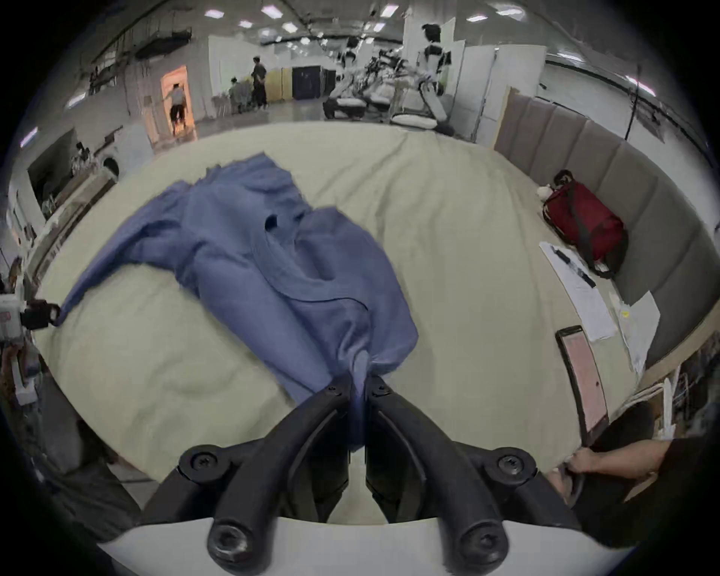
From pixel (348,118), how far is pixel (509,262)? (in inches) ~143.7 in
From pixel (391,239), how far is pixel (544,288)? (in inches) ~9.7 in
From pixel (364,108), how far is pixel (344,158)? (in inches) ~135.8 in
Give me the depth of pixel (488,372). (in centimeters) ~17.0 cm
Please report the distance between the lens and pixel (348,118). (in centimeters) ~270.0 cm
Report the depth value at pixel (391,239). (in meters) ~0.263 m
